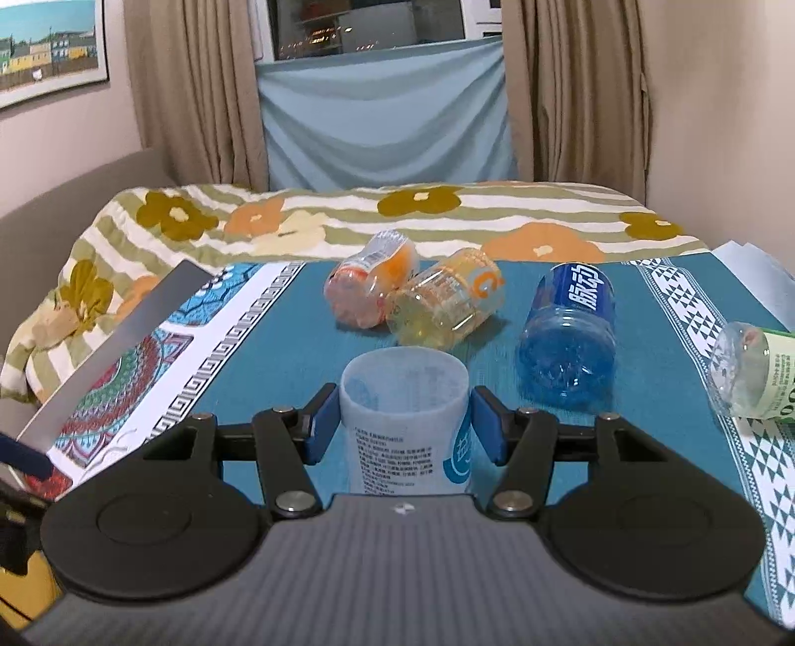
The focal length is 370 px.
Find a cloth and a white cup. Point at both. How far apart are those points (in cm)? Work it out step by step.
Cloth: at (575, 81), depth ≈ 113.2 cm
White cup: at (404, 400), depth ≈ 14.0 cm
Offset across the image ≈ 112.5 cm
Depth offset = 113.2 - 14.0 = 99.2 cm
Distance = √(offset across the image² + depth offset²) = √(112.5² + 99.2²) = 150.0 cm
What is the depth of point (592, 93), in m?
1.13
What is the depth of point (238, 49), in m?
1.19
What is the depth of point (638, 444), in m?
0.07
